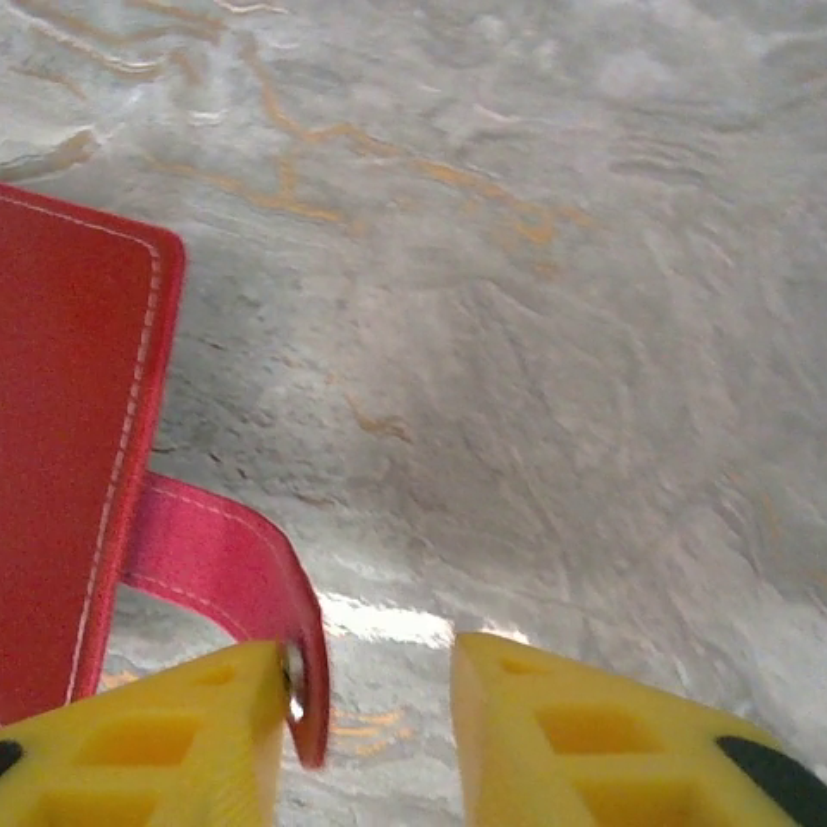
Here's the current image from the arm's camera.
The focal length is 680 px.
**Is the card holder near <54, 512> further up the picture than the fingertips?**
yes

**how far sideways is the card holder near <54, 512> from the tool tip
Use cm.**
left by 5.4

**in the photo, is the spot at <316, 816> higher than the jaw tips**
no

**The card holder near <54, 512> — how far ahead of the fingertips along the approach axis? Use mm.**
28

